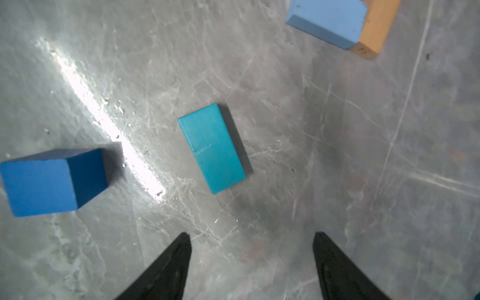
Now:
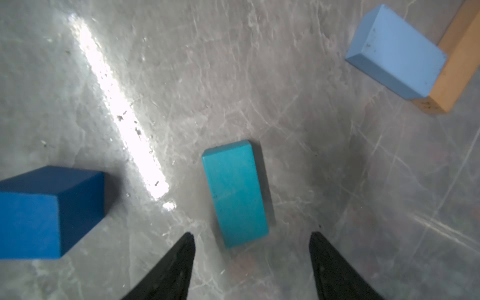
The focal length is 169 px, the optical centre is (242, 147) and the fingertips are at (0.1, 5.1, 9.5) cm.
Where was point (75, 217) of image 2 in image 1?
[83, 180]
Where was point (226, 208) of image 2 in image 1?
[206, 159]
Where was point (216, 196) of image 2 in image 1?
[196, 150]
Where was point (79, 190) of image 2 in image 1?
[83, 159]
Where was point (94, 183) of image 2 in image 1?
[94, 156]
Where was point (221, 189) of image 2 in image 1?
[198, 144]
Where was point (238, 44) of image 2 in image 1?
[193, 23]
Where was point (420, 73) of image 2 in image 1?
[347, 22]
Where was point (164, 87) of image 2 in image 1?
[138, 69]
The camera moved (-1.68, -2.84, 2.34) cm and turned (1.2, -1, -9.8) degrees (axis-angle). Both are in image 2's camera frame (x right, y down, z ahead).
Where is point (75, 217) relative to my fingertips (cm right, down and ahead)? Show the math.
Match in image 1: (83, 180)
Lens distortion: small
With the camera's turn undone = (83, 180) rotated by (-1.2, 1, 9.8) degrees = (85, 156)
Parallax in y = 156 - 217 = -61 px
Pixels from centre = 156 - 147 = 9 px
Depth = (focal length * move down - pixels from centre * move ahead) / parallax = (169 * (-2.84) - 9 * 2.34) / (-61) = (-479.96 - 21.06) / (-61) = -501.02 / (-61) = 8.2 cm
Right of the camera: about -8.2 cm
Down from the camera: about 3.2 cm
From the fingertips = (right, down, depth) - fingertips = (-8.2, 3.2, 8.2) - (0.1, 5.1, 9.5) = (-8.3, -1.9, -1.3) cm
Would the fingertips close on that exact spot? no
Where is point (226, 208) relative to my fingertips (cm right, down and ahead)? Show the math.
Match in image 1: (206, 159)
Lens distortion: small
With the camera's turn undone = (206, 159) rotated by (-1.2, 1, 9.8) degrees = (207, 156)
Parallax in y = 156 - 208 = -52 px
Pixels from centre = 156 - 147 = 9 px
Depth = (focal length * move down - pixels from centre * move ahead) / parallax = (169 * (-2.84) - 9 * 2.34) / (-52) = (-479.96 - 21.06) / (-52) = -501.02 / (-52) = 9.6 cm
Right of the camera: about -0.9 cm
Down from the camera: about 3.2 cm
From the fingertips = (right, down, depth) - fingertips = (-0.9, 3.2, 9.6) - (0.1, 5.1, 9.5) = (-1.0, -1.9, 0.1) cm
Would the fingertips close on that exact spot? maybe
